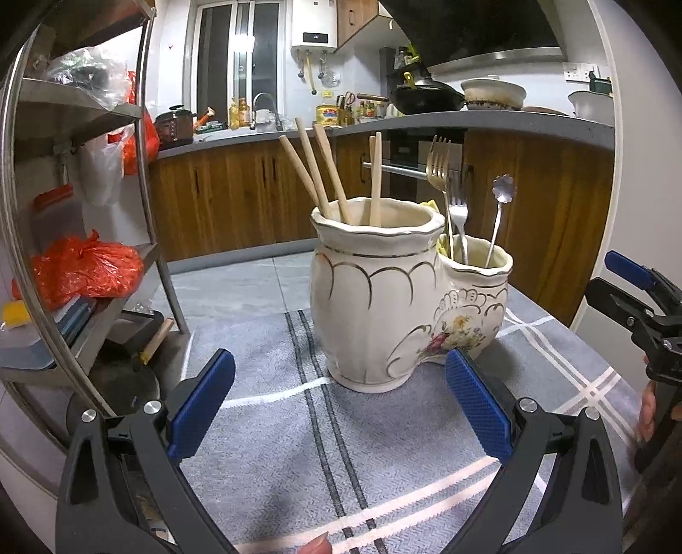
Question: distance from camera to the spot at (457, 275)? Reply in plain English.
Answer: The z-distance from the camera to the spot at (457, 275) is 173 mm.

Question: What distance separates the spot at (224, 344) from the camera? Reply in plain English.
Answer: The spot at (224, 344) has a depth from the camera of 239 mm.

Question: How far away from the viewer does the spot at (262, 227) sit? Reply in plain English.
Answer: The z-distance from the camera to the spot at (262, 227) is 1537 mm.

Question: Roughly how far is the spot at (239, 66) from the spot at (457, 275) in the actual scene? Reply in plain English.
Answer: The distance separating the spot at (239, 66) and the spot at (457, 275) is roughly 2328 mm.

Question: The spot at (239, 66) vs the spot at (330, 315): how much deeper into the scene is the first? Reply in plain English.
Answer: Along the depth axis, the spot at (239, 66) lies beyond the spot at (330, 315) by 1319 mm.

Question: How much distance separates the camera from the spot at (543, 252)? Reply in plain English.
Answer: The picture puts the spot at (543, 252) at a depth of 402 mm.

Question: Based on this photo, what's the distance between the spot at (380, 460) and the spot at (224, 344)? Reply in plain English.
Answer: The spot at (380, 460) and the spot at (224, 344) sit about 180 mm from each other.

